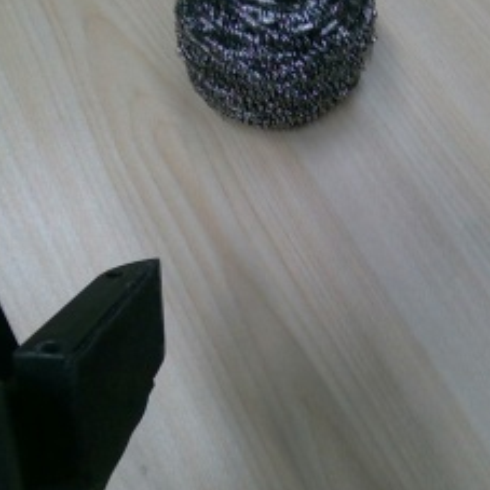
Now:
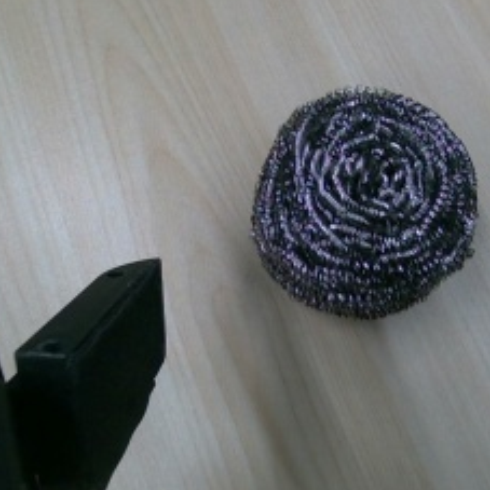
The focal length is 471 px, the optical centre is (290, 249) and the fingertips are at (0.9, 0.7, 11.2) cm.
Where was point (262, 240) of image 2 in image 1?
[185, 43]
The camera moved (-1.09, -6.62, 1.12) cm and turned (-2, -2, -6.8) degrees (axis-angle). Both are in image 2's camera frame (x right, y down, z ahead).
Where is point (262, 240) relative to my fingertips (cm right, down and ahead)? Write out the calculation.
In image 1: (185, 43)
Lens distortion: small
Corrected for the turn = (185, 43) rotated by (2, 2, 6.8) degrees = (227, 14)
Parallax in y = 14 - 240 = -226 px
Pixels from centre = 14 - 249 = -235 px
Depth = (focal length · move down - pixels from centre · move ahead) / parallax = (471 · (-6.62) - (-235) · 1.12) / (-226) = (-3118.02 - (-263.2)) / (-226) = -2854.82 / (-226) = 12.6 cm
Right of the camera = (x - centre x) · depth / focal length = (262 - 290) · 12.6 / 471 = -0.7 cm
Down from the camera = (y - centre y) · depth / focal length = (240 - 249) · 12.6 / 471 = -0.2 cm
Offset = (right, down, depth) - fingertips = (-0.7, -0.2, 12.6) - (0.9, 0.7, 11.2) = (-1.6, -0.9, 1.4) cm
Is that point where the fingertips would close? no
